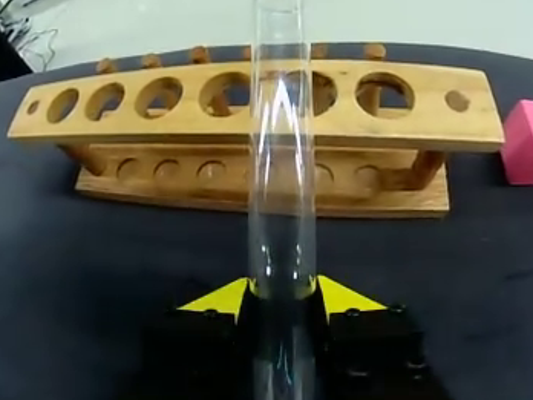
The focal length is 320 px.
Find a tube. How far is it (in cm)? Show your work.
Position in the image: (282, 112)
Edge pixels: (250, 243), (314, 243)
Span in the image = 314 - 250 = 64 px
Actual span ≈ 2.0 cm
Distance = focal length × actual span / span in the image = 320 × 2.0 / 64 = 10.0 cm
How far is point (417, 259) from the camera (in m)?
0.162
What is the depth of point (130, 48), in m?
1.558
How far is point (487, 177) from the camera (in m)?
0.181
